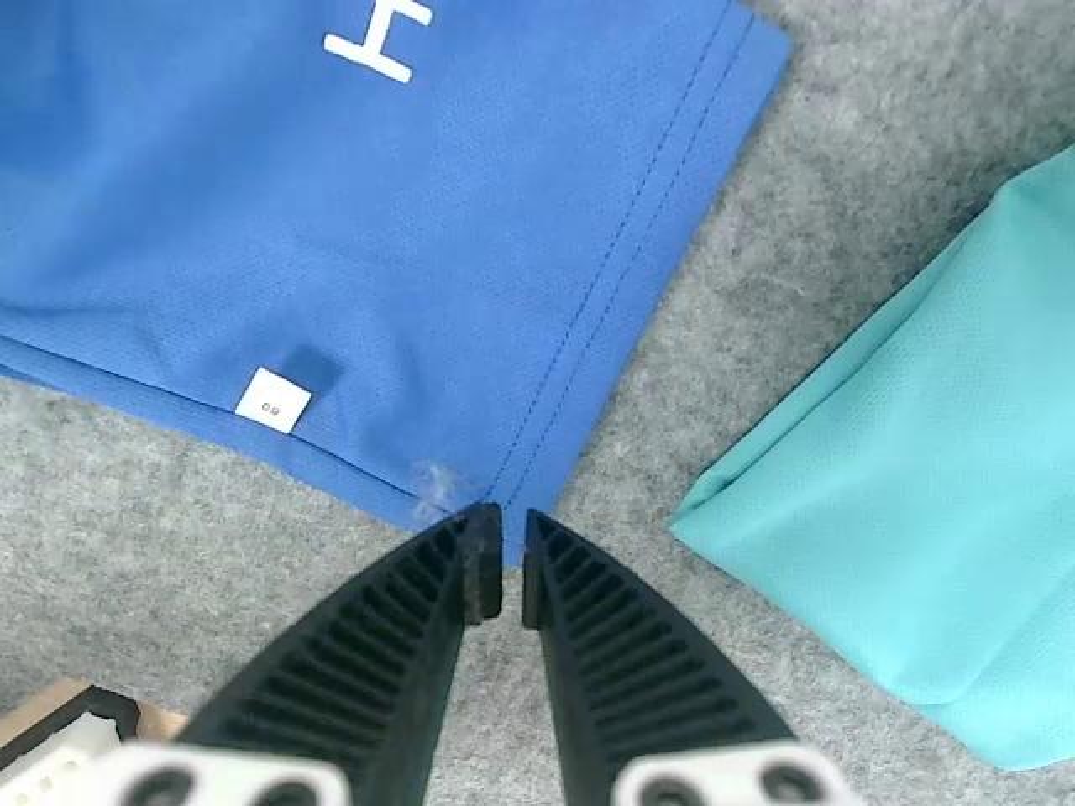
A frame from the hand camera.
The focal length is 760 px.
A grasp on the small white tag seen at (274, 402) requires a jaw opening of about 0.6 inches.
